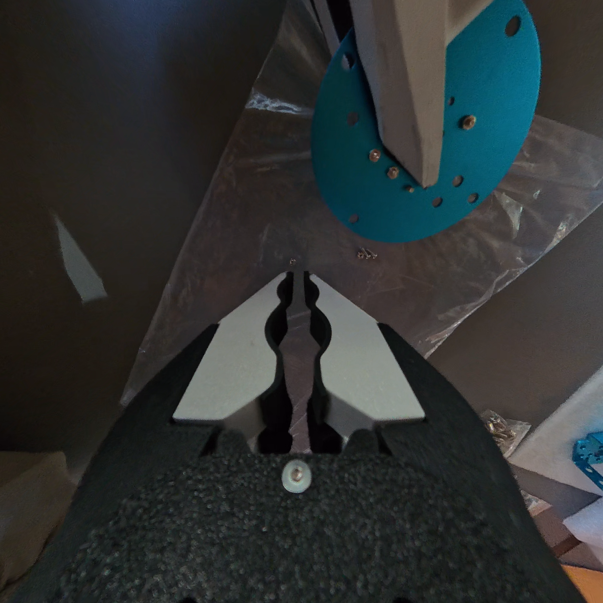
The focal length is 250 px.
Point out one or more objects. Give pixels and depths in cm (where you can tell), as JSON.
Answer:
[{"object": "blue perforated bracket", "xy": [590, 457], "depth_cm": 20.8}, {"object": "disc", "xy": [359, 182], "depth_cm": 10.0}, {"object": "tiny screw", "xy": [292, 261], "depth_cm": 15.8}, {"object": "clear plastic bag", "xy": [247, 228]}]

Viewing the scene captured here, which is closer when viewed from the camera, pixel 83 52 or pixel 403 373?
pixel 403 373

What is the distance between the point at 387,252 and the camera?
0.509 feet

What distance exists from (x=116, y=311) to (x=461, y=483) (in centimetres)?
20.0

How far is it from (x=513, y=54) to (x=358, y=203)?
0.194 feet

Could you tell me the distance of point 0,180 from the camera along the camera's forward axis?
142 mm

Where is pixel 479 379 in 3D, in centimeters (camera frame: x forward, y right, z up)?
(18.9, 13.3, -5.8)

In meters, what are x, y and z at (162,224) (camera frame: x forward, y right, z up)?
(0.150, -0.083, 0.046)

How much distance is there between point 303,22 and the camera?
0.12m

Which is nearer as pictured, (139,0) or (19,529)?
(139,0)

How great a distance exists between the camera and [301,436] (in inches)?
8.34

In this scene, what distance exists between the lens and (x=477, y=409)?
200mm

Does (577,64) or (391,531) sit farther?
(577,64)

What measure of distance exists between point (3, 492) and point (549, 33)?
37.8 centimetres

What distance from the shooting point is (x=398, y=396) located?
0.07m

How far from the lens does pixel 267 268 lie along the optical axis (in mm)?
160

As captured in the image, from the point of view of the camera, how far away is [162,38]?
119 millimetres

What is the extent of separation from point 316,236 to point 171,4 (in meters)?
0.12
